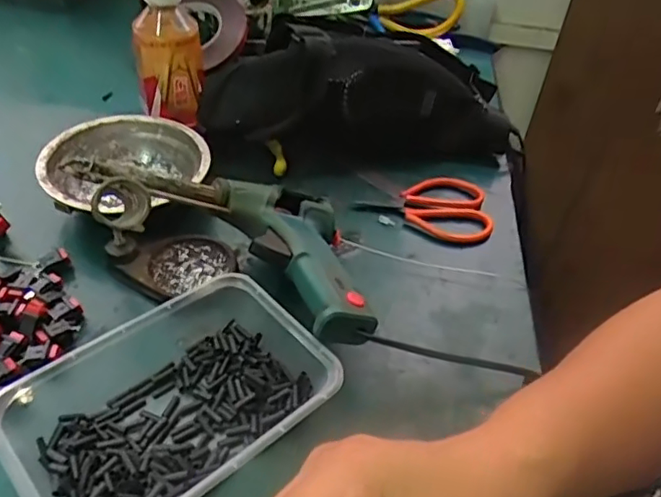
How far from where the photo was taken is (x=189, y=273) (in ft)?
1.381

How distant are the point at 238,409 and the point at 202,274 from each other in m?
0.117

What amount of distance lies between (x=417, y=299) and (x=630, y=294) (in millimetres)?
590

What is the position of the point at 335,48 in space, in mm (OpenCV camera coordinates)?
(4, -165, 475)

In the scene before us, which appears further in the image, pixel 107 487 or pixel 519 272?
pixel 519 272

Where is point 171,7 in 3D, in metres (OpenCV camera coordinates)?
(-0.139, -0.210, 0.503)

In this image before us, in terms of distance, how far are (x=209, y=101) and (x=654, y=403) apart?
38.9cm

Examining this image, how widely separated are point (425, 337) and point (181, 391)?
16.7cm

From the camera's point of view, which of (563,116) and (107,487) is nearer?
(107,487)

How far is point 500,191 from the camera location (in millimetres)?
523

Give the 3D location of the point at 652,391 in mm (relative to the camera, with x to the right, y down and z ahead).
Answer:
(160, 71, 286)

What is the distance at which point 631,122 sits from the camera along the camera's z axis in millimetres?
716

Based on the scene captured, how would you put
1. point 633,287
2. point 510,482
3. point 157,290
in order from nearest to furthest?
point 510,482, point 157,290, point 633,287

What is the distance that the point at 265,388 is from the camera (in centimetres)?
34.7

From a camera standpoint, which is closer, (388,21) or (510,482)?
(510,482)

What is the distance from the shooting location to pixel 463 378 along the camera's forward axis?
0.371m

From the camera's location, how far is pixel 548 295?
0.899 m

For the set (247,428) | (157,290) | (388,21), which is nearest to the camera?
(247,428)

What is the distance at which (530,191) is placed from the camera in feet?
2.631

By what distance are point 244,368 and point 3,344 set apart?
14.7 centimetres

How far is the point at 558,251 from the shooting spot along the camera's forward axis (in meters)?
0.862

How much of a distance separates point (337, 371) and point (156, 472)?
11.0cm

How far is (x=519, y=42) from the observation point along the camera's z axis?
0.700m
